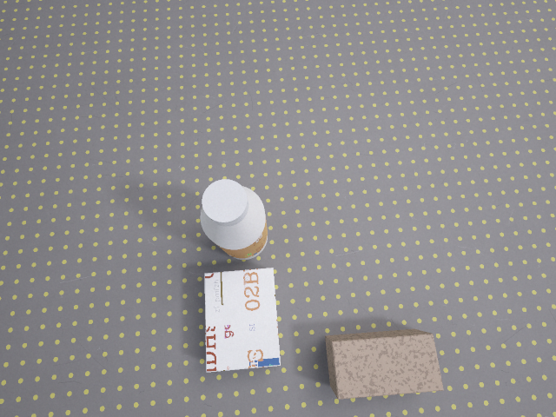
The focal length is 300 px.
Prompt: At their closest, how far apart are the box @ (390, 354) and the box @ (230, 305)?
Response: approx. 46 mm

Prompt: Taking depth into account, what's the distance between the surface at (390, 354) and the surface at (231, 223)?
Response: approx. 184 mm

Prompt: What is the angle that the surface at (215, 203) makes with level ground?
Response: approx. 0°

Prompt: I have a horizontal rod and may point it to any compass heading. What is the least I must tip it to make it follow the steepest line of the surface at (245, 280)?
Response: approx. 0°

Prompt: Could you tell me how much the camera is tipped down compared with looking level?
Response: approx. 75°

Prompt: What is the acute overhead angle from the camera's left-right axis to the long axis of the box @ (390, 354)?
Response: approx. 4°

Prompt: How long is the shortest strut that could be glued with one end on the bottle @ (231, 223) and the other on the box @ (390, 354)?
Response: approx. 105 mm

